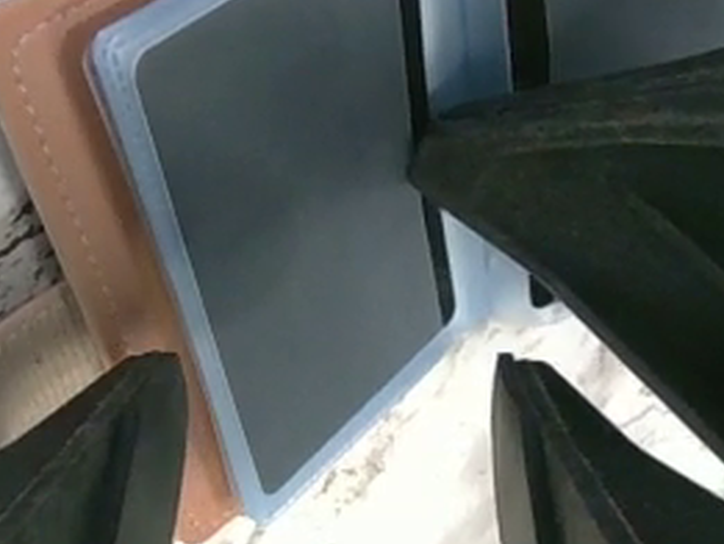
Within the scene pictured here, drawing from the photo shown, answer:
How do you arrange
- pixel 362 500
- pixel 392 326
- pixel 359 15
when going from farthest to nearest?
pixel 362 500 → pixel 392 326 → pixel 359 15

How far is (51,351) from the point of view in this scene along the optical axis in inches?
6.15

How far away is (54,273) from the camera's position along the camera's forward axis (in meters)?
0.153

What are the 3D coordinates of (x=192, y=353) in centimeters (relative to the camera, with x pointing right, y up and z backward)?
(-2.5, -1.2, -16.3)

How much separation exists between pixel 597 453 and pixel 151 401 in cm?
5.7

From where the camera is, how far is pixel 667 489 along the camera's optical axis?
0.095 metres

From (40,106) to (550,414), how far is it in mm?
72

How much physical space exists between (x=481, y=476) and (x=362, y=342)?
3.17 inches

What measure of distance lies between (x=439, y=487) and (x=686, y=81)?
0.393 ft

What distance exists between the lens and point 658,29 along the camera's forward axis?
0.614 feet

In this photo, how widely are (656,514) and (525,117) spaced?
87 mm

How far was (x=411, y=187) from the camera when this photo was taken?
18.0 cm

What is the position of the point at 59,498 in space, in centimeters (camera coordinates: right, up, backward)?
(-2.7, -2.0, -9.7)

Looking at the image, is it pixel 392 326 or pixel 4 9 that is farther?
pixel 392 326

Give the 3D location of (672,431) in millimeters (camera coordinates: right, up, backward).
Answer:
(91, -46, -316)

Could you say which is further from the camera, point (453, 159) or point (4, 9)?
point (453, 159)

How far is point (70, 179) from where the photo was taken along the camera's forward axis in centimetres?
14.1

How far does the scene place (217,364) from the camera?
166mm

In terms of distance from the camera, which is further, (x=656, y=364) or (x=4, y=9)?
(x=656, y=364)

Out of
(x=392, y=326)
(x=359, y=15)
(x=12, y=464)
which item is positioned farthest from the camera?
(x=392, y=326)

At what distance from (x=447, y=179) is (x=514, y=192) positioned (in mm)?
12

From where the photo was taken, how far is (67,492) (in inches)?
3.95

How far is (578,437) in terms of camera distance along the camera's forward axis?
0.109 metres
